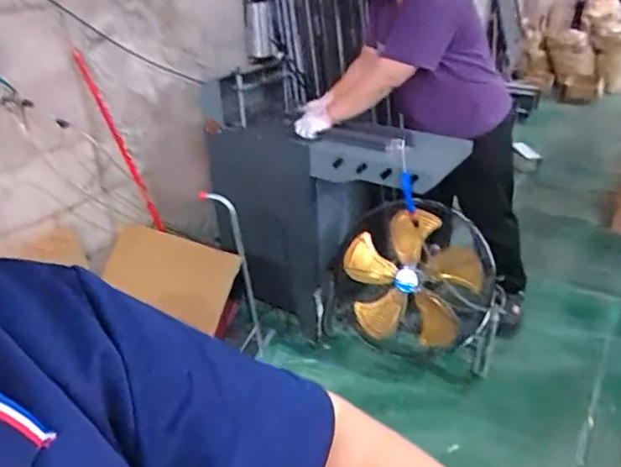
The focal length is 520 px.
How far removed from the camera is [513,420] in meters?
1.660

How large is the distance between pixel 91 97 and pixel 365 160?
2.681ft

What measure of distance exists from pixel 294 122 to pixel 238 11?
41.8 cm

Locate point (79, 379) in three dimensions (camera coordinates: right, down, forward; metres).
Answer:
(-0.089, 0.056, 0.201)

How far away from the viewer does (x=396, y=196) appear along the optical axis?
5.417 ft

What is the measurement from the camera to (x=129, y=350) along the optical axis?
0.227 meters

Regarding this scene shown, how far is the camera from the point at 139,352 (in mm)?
233

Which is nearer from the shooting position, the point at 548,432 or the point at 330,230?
the point at 548,432

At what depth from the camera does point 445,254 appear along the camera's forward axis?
66.68 inches

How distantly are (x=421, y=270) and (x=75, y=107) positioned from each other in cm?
116.5

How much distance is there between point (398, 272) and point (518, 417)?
59.6 centimetres

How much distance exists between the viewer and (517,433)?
164.0 centimetres

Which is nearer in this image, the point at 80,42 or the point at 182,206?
the point at 80,42

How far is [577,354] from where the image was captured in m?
1.729

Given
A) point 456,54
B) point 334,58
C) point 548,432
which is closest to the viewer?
point 456,54

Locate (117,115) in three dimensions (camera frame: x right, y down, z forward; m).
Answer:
(-0.596, -0.365, 1.620)

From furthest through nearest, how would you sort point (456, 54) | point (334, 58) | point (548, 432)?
point (334, 58), point (548, 432), point (456, 54)

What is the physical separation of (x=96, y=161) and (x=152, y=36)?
0.436m

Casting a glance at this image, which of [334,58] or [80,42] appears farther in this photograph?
[334,58]

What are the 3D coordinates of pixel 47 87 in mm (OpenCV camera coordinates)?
(-758, -419, 1507)

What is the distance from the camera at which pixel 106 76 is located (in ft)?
5.113

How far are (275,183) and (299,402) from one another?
1.387m

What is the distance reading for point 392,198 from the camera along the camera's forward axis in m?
1.660
